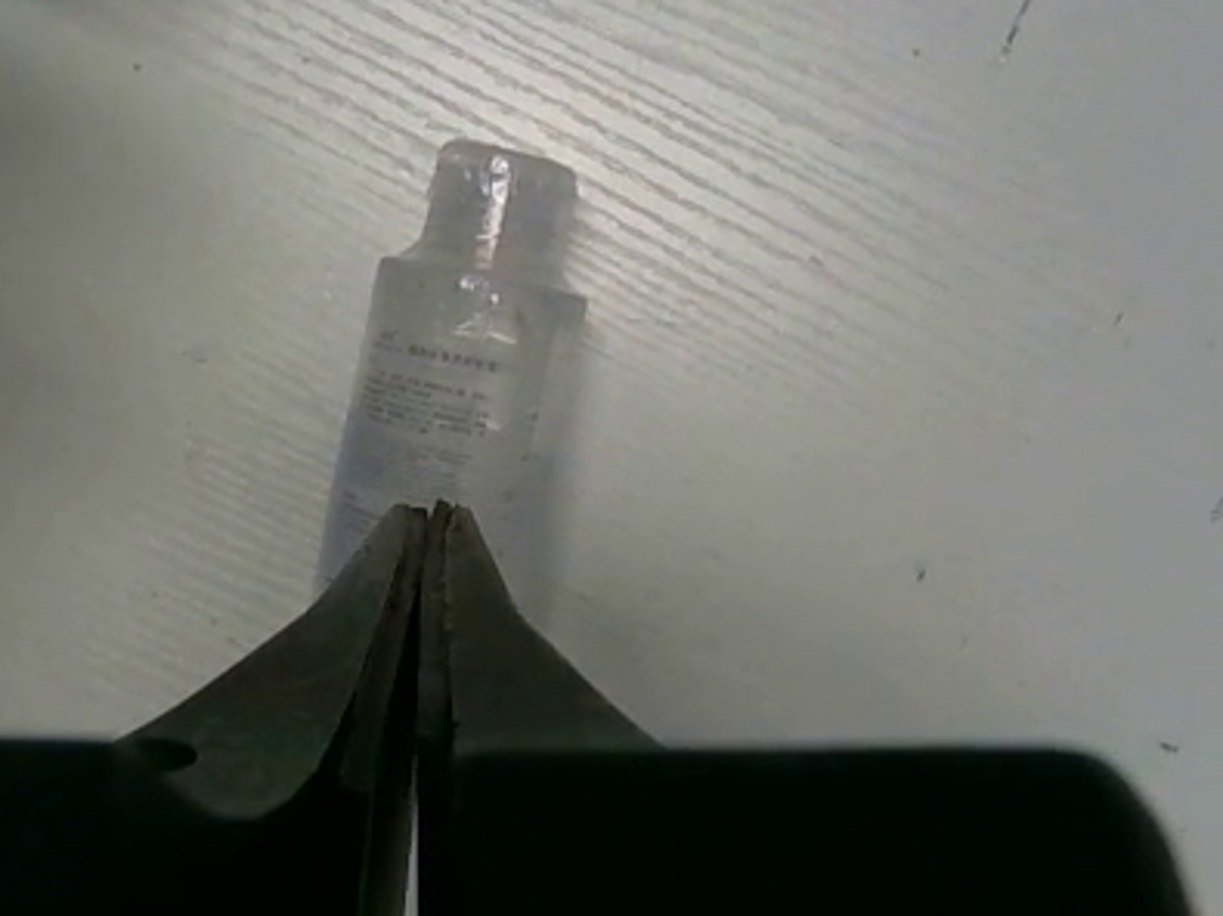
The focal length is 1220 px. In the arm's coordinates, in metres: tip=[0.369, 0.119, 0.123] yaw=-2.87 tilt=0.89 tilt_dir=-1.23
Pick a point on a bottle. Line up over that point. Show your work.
Bottle: at (462, 397)
Spot straight below the gripper: (479, 493)
Gap right in the picture ~ -0.003 m
Gap up in the picture ~ 0.018 m
Picture right, in the arm's axes = (cos(yaw), sin(yaw)) = (cos(-2.87), sin(-2.87)) = (-0.963, -0.268)
Picture up, in the arm's axes = (-sin(yaw), cos(yaw)) = (0.268, -0.963)
Move = gap right * picture right + gap up * picture up = -0.003 * (-0.963, -0.268) + 0.018 * (0.268, -0.963) = (0.008, -0.017) m
Target = tip + move = (0.369, 0.119) + (0.008, -0.017) = (0.377, 0.102) m
Length of the move = sqrt(0.008**2 + (-0.017)**2) = 0.019 m
Lined up to begin with (within 0.02 m)? 0.019 < 0.02, so yes
